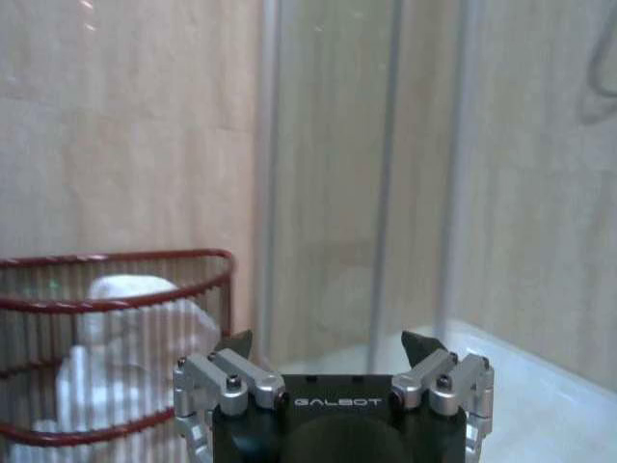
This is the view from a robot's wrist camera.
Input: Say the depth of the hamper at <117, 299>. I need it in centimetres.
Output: It's 41.7 centimetres away.
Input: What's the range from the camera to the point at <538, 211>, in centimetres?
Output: The point at <538, 211> sits about 94.9 centimetres away.
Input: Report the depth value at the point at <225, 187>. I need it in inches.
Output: 27.1 inches or so.
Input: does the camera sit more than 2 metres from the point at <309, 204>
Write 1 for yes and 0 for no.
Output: 0
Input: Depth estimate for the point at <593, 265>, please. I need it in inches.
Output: 33.3 inches.
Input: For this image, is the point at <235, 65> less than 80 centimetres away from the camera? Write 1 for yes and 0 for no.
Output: 1
